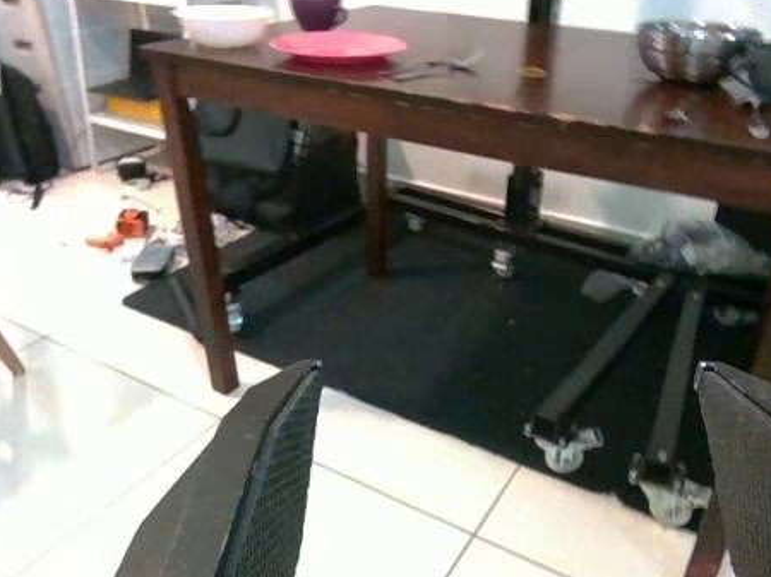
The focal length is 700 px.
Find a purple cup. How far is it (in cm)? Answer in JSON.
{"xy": [314, 9], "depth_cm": 110.4}
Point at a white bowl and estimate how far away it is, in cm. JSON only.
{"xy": [227, 23], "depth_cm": 100.8}
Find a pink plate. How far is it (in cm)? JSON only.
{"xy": [338, 43], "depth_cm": 98.7}
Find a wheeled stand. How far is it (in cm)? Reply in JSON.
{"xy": [672, 391], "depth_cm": 117.4}
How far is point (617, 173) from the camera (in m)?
0.74
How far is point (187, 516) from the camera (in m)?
0.07
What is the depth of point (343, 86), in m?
0.87
